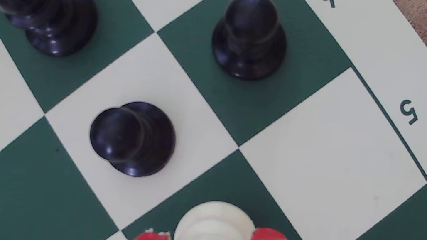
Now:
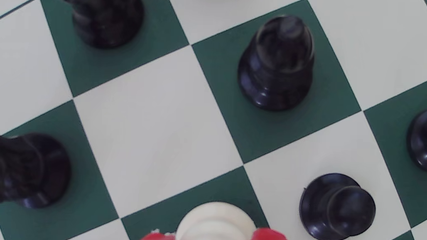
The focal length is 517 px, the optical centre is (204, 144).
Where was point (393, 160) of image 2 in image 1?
[201, 76]
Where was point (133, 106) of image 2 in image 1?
out of view
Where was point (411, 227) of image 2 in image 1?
[239, 144]
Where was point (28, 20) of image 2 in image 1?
out of view
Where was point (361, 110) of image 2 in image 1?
[154, 32]
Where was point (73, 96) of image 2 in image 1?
out of view
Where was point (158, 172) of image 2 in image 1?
out of view
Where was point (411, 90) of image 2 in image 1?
out of view
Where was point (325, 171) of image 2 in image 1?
[125, 103]
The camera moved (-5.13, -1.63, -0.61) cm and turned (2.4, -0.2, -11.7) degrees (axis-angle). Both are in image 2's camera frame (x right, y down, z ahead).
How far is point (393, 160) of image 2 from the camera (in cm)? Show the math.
Match in image 1: (201, 76)
Lens distortion: too large to triangulate
Depth by eye ≈ 13.8 cm
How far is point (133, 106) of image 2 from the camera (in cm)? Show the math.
Match in image 1: out of view, so can't triangulate
Depth by eye ≈ 14.4 cm
